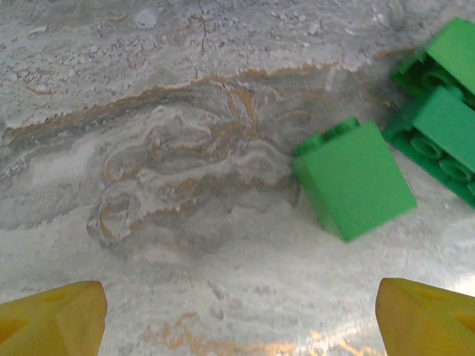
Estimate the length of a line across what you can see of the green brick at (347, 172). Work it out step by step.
True size ≈ 4.5 cm
Edge pixels: (326, 131), (376, 227)
Size in the image = √((376 - 326)² + (227 - 131)²) = 108 px
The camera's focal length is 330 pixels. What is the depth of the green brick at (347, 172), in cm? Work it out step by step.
Distance = focal length × true size / size in the image = 330 × 4.5 / 108 = 13.8 cm
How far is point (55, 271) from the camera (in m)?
0.16
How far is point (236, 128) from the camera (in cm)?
16.0
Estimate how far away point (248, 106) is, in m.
0.16
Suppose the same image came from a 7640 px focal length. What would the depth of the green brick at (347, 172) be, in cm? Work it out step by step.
Distance = focal length × true size / size in the image = 7640 × 4.5 / 108 = 318.3 cm
